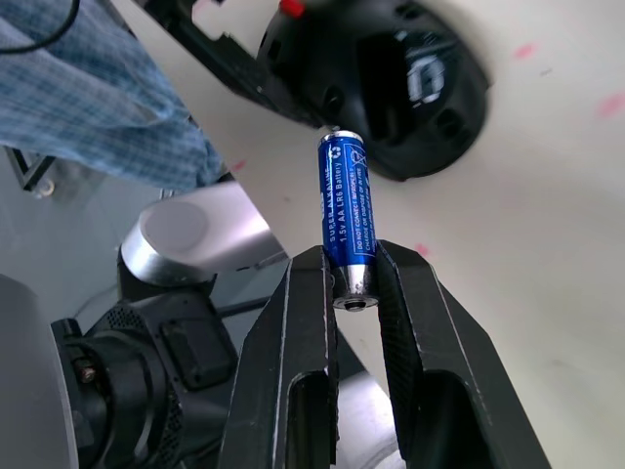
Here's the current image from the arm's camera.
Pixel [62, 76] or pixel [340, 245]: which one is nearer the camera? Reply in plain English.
Closer: pixel [340, 245]
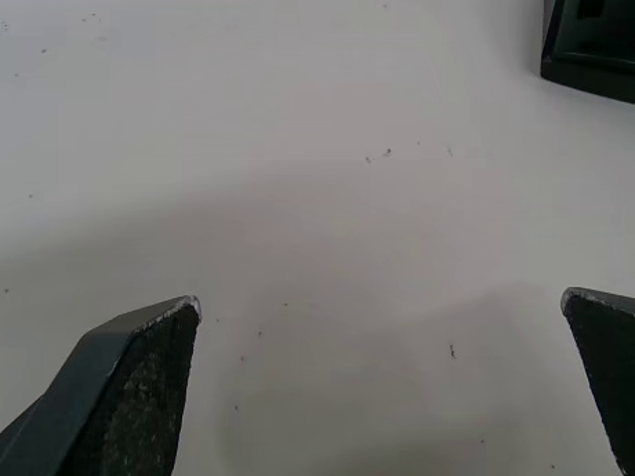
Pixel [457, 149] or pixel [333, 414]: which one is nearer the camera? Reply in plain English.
Closer: pixel [333, 414]
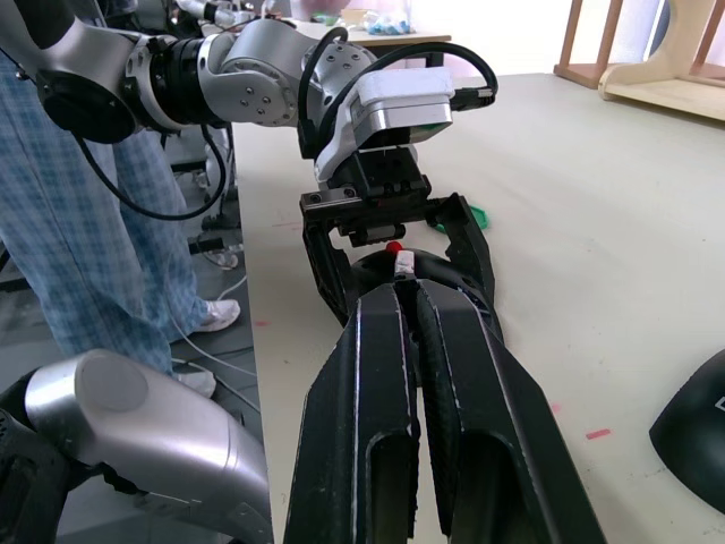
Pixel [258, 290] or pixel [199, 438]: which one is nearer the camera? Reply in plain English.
Closer: pixel [258, 290]
